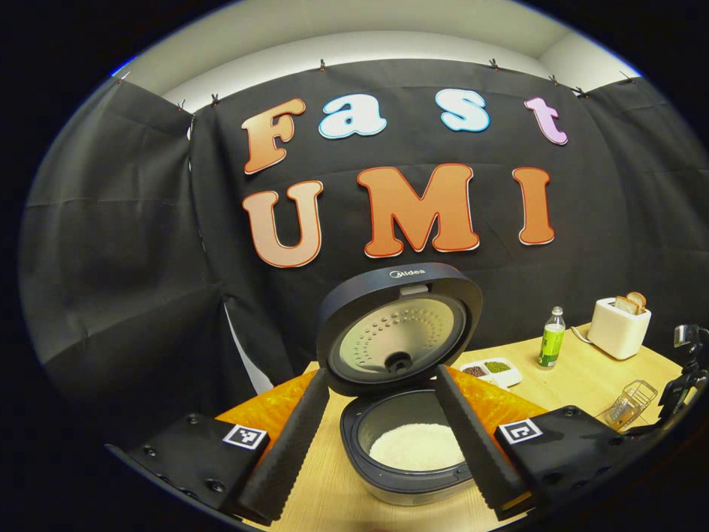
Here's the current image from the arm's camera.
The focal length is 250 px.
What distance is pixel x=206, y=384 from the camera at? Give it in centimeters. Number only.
69
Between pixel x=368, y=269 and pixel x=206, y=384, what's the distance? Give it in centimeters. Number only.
80
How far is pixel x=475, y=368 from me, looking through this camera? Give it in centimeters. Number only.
56
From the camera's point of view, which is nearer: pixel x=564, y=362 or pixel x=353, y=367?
pixel x=353, y=367
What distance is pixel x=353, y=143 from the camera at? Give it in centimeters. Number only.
70
